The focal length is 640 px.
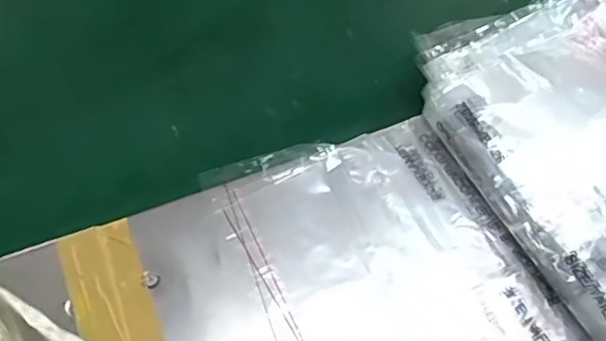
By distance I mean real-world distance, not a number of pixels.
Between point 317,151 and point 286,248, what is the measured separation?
9.7 centimetres

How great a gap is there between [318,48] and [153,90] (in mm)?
179

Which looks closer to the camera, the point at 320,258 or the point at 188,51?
the point at 320,258

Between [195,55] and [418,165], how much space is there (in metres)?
0.273

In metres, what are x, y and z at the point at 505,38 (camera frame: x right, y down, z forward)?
(0.199, -0.129, 0.636)

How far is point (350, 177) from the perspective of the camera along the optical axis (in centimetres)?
56.4

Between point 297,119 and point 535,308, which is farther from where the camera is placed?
point 297,119

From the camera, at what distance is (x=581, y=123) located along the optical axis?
0.544 metres

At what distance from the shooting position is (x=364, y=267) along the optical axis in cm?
52.4

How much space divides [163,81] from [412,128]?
0.883ft

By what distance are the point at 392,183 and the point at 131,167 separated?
0.880 ft

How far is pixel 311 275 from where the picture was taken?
520mm

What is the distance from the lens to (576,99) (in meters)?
0.553

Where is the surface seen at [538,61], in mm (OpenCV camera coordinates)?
(216, -99, 591)

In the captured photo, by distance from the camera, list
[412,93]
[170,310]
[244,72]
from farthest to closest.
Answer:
[244,72], [412,93], [170,310]

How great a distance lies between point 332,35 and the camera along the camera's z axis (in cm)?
69.2

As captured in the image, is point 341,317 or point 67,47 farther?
point 67,47

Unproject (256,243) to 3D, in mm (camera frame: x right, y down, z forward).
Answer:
(-38, 61, 531)

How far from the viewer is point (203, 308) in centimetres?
50.2

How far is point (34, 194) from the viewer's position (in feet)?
2.080

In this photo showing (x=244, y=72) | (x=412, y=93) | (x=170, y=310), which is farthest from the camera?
(x=244, y=72)

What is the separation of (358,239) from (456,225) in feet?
0.280

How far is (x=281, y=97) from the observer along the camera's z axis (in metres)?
0.658
